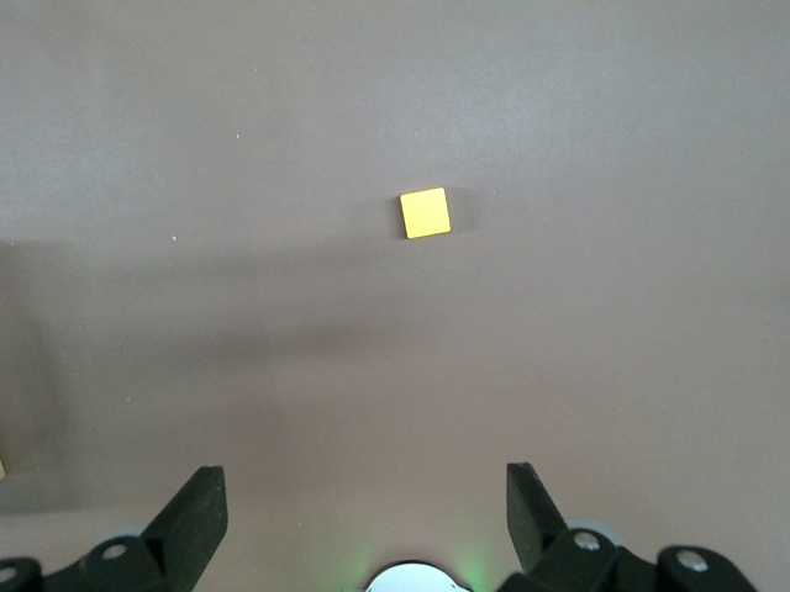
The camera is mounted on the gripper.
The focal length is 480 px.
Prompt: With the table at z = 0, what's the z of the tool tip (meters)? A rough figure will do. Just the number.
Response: 0.45

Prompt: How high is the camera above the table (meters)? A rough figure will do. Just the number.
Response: 0.59

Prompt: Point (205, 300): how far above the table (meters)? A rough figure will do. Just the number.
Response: 0.00

